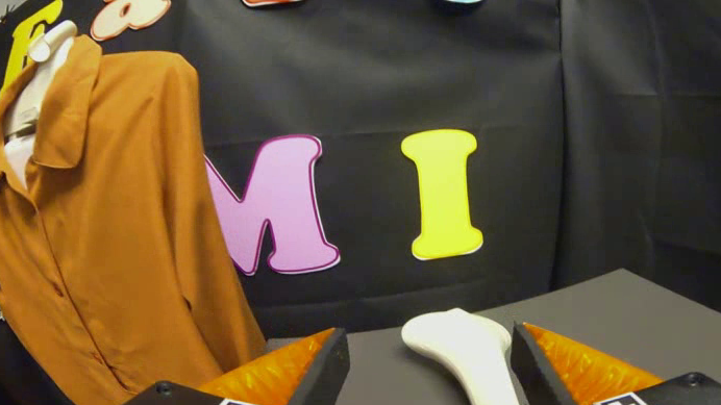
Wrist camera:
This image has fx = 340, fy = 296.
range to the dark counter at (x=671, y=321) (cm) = 24.1
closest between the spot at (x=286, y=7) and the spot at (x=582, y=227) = spot at (x=286, y=7)
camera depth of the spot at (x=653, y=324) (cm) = 25.1
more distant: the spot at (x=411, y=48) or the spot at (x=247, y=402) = spot at (x=411, y=48)
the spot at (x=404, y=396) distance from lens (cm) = 26.1
